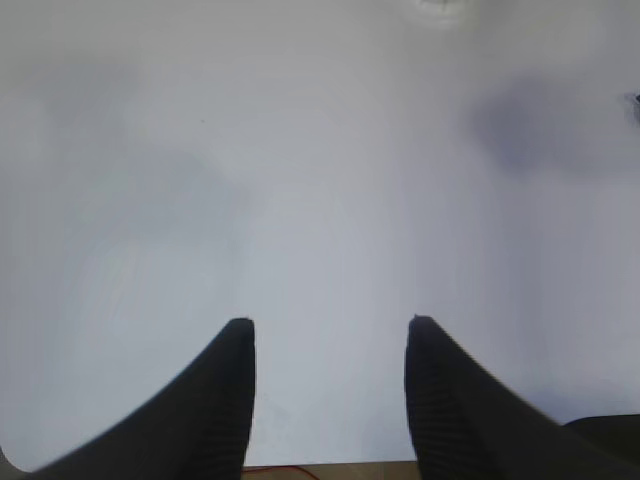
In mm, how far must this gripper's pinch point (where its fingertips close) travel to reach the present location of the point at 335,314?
238

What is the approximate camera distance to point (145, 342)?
1.241 ft

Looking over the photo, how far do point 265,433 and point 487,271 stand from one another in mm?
197

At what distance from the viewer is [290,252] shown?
36.4 cm

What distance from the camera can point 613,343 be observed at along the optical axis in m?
0.33

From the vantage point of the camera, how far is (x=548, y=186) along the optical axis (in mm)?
339

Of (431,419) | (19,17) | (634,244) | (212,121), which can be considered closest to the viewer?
(431,419)

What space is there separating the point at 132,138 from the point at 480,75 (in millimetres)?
267

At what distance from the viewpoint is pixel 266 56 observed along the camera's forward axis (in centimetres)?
37.6

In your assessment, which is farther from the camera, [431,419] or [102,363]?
[102,363]

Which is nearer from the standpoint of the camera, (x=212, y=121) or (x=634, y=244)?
(x=634, y=244)

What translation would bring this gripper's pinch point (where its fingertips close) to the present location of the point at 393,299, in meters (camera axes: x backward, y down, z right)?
(-0.230, 0.022, 0.050)

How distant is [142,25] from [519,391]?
1.280ft

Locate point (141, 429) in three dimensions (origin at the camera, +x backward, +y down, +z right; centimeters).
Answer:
(-7.3, 3.0, -2.6)

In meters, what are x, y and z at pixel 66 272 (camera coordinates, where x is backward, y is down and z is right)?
(-0.392, 0.038, -0.200)

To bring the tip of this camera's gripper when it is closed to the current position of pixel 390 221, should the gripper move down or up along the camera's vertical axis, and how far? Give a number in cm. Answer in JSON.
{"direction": "up", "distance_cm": 3.4}

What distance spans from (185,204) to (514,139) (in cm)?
24.5

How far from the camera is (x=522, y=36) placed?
347 mm

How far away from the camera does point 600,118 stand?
336mm

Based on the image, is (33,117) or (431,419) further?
(33,117)

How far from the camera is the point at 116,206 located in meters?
0.39

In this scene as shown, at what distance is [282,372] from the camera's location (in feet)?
1.18

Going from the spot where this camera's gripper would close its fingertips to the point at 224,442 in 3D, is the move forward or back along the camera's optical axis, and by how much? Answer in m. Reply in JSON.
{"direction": "back", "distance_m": 0.031}

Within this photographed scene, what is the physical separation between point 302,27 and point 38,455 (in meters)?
0.39

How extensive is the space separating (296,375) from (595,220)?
0.762ft

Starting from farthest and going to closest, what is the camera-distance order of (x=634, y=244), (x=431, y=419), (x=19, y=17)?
(x=19, y=17) > (x=634, y=244) > (x=431, y=419)

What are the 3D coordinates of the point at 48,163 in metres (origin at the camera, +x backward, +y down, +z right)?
(-0.399, -0.049, -0.219)
